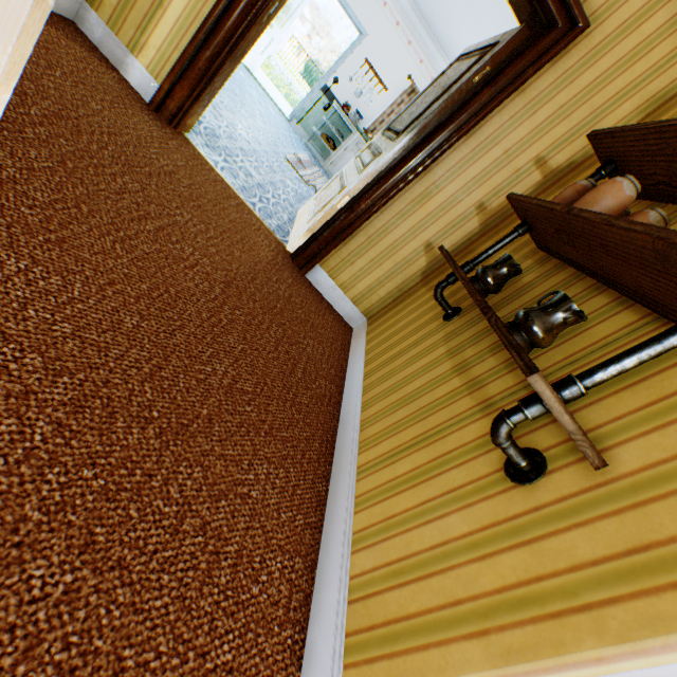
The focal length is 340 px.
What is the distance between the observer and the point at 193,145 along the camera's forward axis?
2717 millimetres

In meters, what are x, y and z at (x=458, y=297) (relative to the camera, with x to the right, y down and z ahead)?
(0.78, -0.26, 2.19)

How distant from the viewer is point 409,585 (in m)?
1.02

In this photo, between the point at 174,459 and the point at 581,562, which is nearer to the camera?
the point at 581,562

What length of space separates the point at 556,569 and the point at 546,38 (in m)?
2.85

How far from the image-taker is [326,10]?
56188 mm

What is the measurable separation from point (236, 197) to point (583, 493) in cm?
289

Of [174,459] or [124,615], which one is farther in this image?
[174,459]

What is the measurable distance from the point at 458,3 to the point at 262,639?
734cm

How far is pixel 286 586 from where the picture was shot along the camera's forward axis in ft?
3.82

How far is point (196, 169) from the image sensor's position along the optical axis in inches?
98.7

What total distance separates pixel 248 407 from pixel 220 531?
524mm

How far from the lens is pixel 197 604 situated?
930 millimetres

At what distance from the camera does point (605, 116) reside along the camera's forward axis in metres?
2.28

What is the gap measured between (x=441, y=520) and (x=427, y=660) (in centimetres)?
35

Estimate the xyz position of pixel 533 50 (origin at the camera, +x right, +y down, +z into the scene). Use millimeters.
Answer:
(1233, -1821, 2139)

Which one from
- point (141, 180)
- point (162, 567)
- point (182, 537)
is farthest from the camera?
point (141, 180)

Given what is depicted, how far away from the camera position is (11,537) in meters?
0.73

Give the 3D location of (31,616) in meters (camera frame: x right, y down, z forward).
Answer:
(-0.63, 0.57, 0.69)

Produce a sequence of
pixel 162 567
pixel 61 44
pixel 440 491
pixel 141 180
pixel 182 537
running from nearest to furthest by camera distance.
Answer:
pixel 162 567 → pixel 182 537 → pixel 440 491 → pixel 141 180 → pixel 61 44

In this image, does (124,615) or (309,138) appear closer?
(124,615)

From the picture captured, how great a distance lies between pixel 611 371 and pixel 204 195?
8.15ft

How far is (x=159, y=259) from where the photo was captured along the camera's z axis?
5.31 ft
